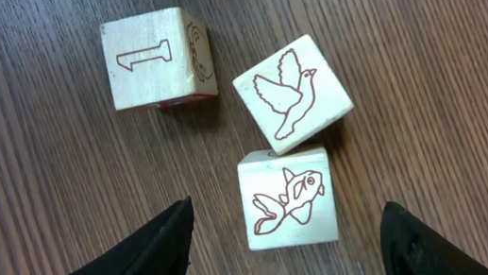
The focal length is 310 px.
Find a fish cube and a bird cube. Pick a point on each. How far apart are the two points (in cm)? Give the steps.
Fish cube: pixel (286, 180), depth ≈ 9.8 cm
Bird cube: pixel (293, 94), depth ≈ 9.8 cm
Gap across the image ≈ 2.8 cm
Depth gap = 9.8 − 9.8 = 0.0 cm
Total distance = √(gap across the image² + depth gap²) = √(2.8² + 0.0²) = 2.8 cm
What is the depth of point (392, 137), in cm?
12.7
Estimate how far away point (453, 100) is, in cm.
12.6
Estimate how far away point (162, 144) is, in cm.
13.0
